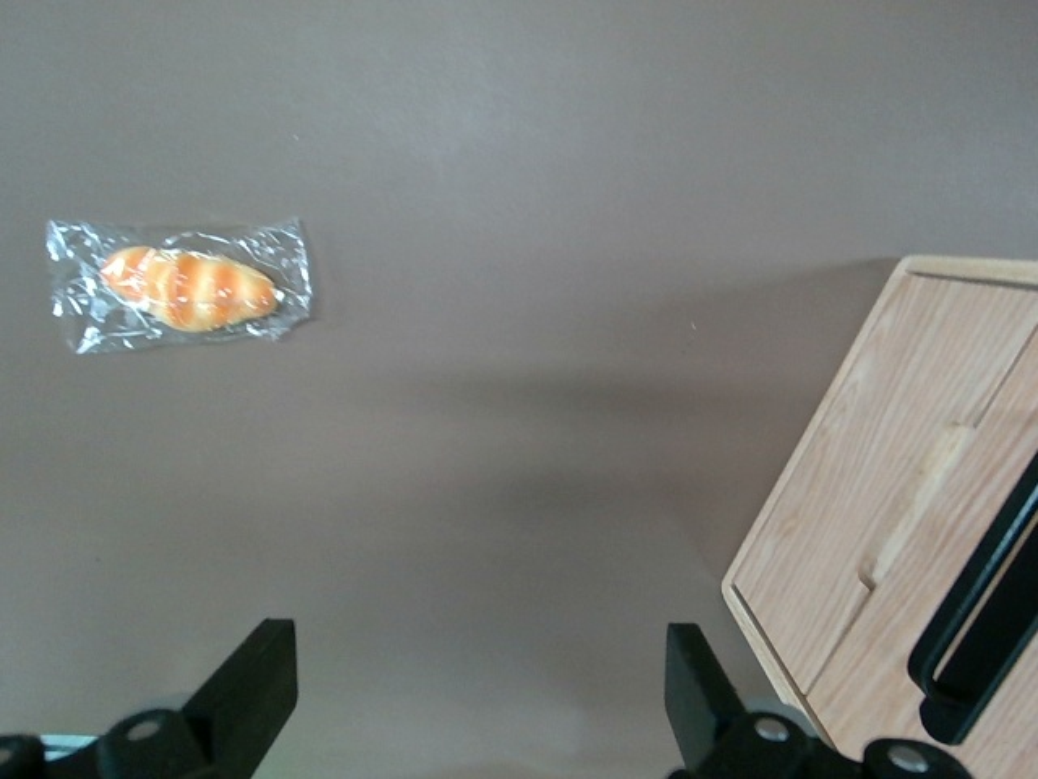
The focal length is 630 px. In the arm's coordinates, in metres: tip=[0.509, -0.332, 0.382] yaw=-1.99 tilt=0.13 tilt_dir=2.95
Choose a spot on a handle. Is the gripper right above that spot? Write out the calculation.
Handle: at (990, 609)
Spot straight below the gripper: (492, 328)
Offset right in the image ≈ 0.249 m
Offset up in the image ≈ -0.096 m
Image right, in the arm's axes = (cos(yaw), sin(yaw)) = (cos(-1.99), sin(-1.99)) = (-0.407, -0.913)
Image up, in the arm's axes = (-sin(yaw), cos(yaw)) = (0.913, -0.407)
Move = offset right × image right + offset up × image up = 0.249 × (-0.407, -0.913) + (-0.096) × (0.913, -0.407) = (-0.189, -0.188) m
Goal = tip + move = (0.509, -0.332) + (-0.189, -0.188) = (0.320, -0.520) m
Distance to move = √((-0.189)² + (-0.188)²) = 0.267 m
Lined up (within 0.02 m)? 0.267 ≥ 0.02, so no
